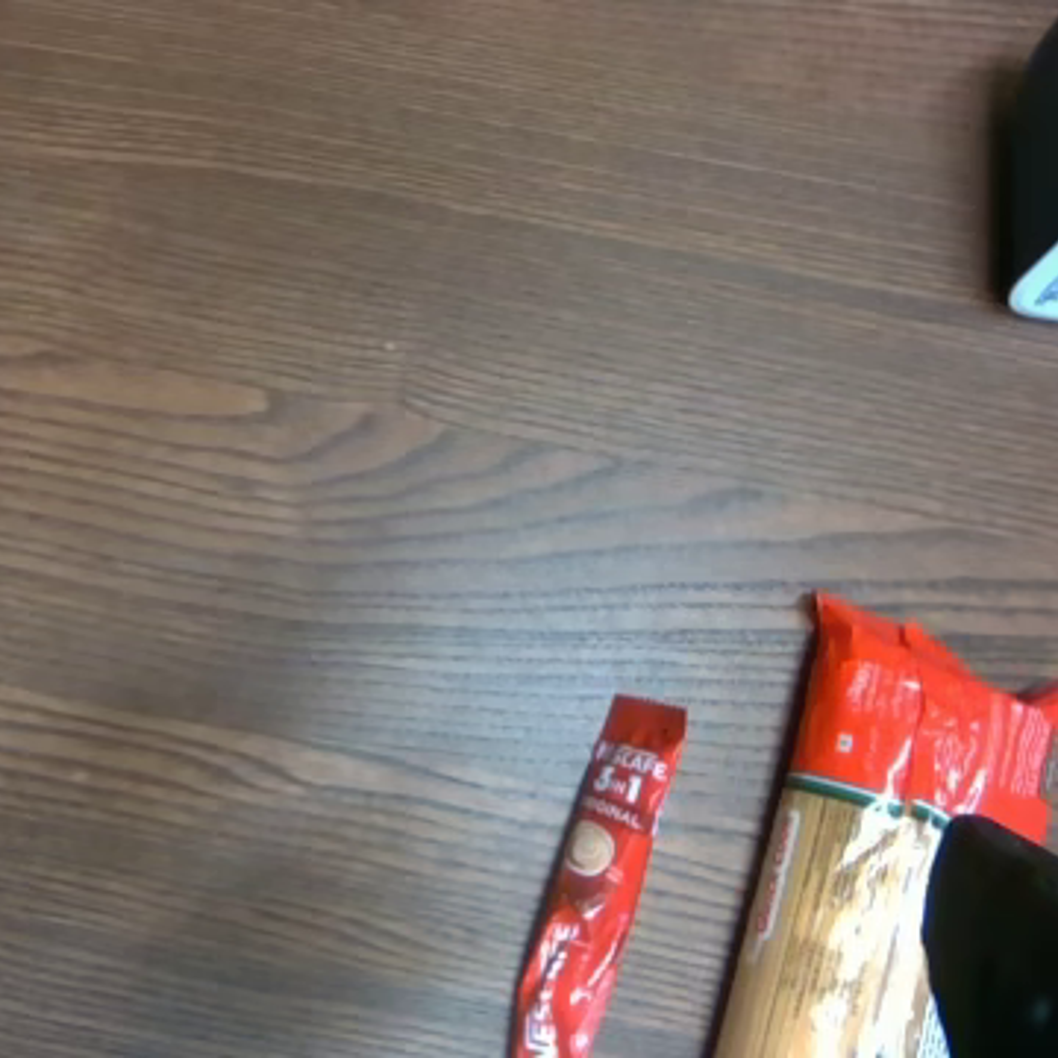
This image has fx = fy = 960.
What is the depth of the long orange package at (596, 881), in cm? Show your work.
Real size ≈ 2.7 cm
Opposite edges: (558, 870), (639, 895)
Size in pixels = √((639 − 558)² + (895 − 870)²) = 85 px
Depth = focal length × real size ÷ size in pixels = 960 × 2.7 ÷ 85 = 30.5 cm
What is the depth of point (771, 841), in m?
0.317
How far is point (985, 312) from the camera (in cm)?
37.9
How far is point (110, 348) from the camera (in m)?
0.354
